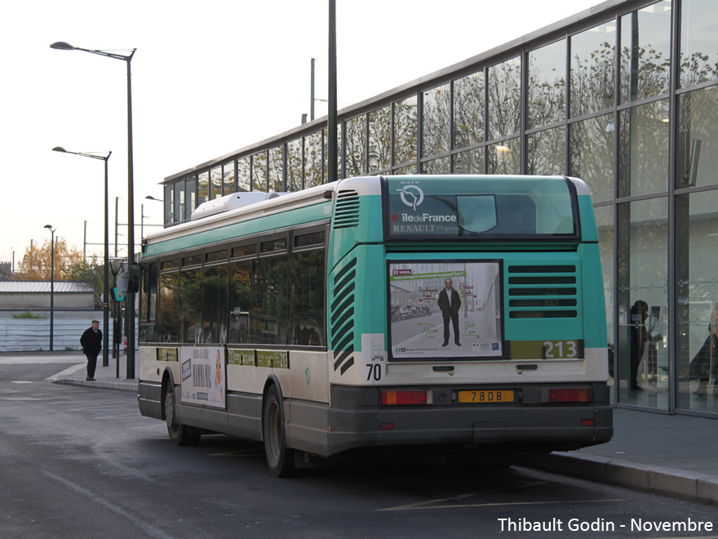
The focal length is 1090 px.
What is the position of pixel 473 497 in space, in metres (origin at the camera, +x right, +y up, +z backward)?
(0.99, -1.96, -9.33)

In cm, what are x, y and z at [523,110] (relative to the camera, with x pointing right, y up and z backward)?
(304, 293, -2005)

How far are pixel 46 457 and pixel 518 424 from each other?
6191mm

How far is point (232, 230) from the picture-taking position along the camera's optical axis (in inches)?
496

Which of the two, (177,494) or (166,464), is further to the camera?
(166,464)

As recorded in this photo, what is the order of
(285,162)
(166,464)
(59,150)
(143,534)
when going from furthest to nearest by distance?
1. (59,150)
2. (285,162)
3. (166,464)
4. (143,534)

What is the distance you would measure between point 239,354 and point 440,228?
3.57 meters

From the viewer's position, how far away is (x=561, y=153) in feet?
62.7

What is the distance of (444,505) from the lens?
8857mm

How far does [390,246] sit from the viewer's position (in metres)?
9.37

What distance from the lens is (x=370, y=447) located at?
9234 mm

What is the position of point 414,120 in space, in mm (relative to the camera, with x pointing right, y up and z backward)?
(1217, 3292, -23996)

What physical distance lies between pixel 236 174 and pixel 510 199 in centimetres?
2606

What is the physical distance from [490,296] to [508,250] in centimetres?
46

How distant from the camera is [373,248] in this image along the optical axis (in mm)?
9312

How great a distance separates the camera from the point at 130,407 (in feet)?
72.3

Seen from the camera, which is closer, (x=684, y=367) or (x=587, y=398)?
(x=587, y=398)

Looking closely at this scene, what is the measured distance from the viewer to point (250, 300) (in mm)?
11880

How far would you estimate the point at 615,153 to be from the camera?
17641 mm

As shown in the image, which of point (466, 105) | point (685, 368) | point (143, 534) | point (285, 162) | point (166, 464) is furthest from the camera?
point (285, 162)

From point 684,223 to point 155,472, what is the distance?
29.9 ft

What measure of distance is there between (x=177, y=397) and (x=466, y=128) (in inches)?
388

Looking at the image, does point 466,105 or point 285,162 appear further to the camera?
point 285,162
